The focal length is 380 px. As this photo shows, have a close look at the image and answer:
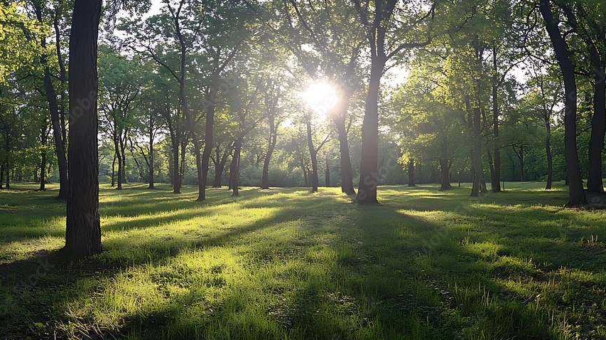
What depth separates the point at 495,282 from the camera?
6.08 metres

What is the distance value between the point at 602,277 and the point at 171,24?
83.0 feet

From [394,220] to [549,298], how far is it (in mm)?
7460

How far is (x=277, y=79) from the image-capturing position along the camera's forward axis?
35271mm

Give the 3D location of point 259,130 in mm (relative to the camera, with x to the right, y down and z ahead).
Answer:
(-5121, -4610, 44550)

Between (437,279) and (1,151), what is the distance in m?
39.6

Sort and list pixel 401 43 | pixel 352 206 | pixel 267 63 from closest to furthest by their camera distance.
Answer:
pixel 352 206 < pixel 401 43 < pixel 267 63

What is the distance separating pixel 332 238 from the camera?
9.78 meters

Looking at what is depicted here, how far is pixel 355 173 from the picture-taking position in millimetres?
78877

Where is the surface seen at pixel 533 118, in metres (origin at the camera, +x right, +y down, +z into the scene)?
(20.93, -4.67, 35.95)

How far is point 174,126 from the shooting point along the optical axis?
42.0 m

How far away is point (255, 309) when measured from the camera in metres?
4.86

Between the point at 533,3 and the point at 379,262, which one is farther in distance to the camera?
the point at 533,3

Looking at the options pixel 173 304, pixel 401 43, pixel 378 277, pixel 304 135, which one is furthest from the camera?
pixel 304 135

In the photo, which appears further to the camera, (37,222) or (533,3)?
(533,3)

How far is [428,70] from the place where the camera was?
2814 cm

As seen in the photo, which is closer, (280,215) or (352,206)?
(280,215)

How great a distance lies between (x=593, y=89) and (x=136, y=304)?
1024 inches

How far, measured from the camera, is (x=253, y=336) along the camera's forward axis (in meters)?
4.16

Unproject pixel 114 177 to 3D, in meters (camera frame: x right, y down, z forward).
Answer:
(-30.63, 1.21, 60.20)

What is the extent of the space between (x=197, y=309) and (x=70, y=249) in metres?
4.29

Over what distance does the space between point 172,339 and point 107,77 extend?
41.7m

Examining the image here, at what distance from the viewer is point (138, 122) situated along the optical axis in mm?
42355
